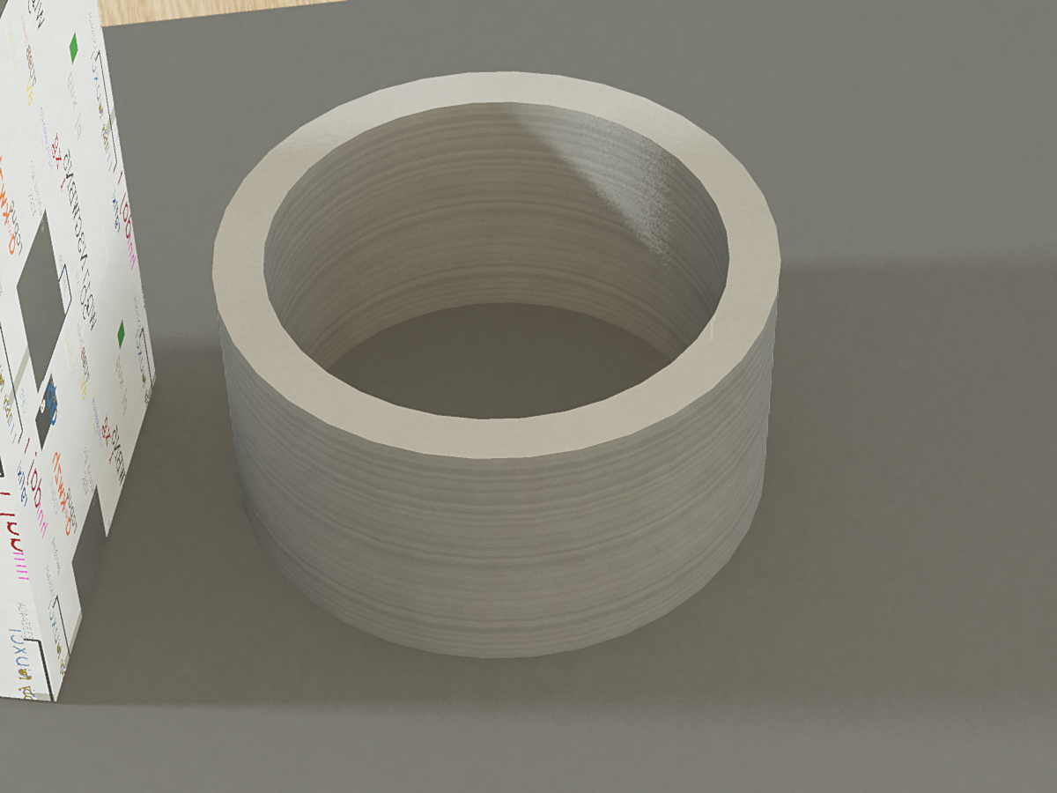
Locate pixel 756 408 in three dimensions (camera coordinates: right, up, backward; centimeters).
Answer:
(3.7, -0.2, -44.2)

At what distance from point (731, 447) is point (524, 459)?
43 mm

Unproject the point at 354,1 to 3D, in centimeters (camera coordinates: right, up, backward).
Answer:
(-3.6, 8.3, -56.8)

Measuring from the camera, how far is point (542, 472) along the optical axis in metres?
0.414

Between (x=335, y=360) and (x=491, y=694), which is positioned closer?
(x=491, y=694)

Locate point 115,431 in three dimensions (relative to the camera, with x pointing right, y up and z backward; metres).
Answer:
(-0.070, -0.006, -0.464)

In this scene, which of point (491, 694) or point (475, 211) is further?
point (475, 211)

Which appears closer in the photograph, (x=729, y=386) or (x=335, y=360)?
(x=729, y=386)

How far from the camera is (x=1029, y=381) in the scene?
1.601ft

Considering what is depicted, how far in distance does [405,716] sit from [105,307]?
0.084 m

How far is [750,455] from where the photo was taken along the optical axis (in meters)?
0.448

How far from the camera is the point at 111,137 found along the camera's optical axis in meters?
0.445

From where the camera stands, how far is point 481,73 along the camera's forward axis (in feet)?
1.557

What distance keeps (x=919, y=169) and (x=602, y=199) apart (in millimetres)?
81

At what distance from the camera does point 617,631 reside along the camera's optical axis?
447mm

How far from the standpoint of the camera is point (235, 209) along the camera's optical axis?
0.451m

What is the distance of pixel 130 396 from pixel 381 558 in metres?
0.066

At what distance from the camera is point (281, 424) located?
426mm

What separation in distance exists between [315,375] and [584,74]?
0.485ft

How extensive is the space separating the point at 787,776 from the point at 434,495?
7.2cm

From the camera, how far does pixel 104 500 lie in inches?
18.10
